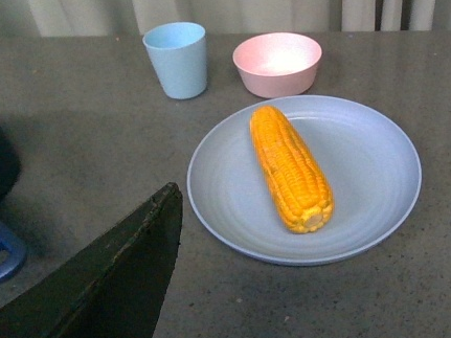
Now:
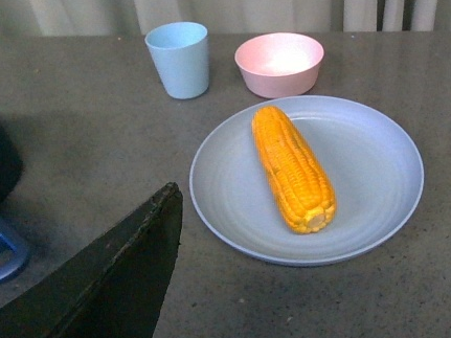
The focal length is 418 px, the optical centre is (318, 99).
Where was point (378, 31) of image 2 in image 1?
[376, 31]
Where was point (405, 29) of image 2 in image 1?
[403, 29]
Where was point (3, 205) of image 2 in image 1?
[1, 206]
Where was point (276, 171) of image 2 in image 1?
[274, 170]
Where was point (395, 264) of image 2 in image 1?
[392, 263]
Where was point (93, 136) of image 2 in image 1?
[91, 137]
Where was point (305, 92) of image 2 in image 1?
[302, 92]
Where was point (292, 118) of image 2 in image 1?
[290, 118]
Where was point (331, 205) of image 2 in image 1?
[328, 205]
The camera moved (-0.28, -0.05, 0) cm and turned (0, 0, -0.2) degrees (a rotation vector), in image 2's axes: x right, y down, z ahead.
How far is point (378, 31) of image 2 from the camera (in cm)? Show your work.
In image 1: (376, 31)
Lens distortion: small
Without the rotation = (376, 31) rotated by (0, 0, 0.2) degrees = (376, 31)
Disparity in x = 376 − 378 = -2 px, too small to triangulate
Estimated depth ≈ 72.9 cm
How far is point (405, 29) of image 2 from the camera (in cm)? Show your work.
In image 1: (403, 29)
Lens distortion: small
Without the rotation = (403, 29) rotated by (0, 0, 0.2) degrees = (403, 29)
Disparity in x = 403 − 405 = -2 px, too small to triangulate
Estimated depth ≈ 73.9 cm
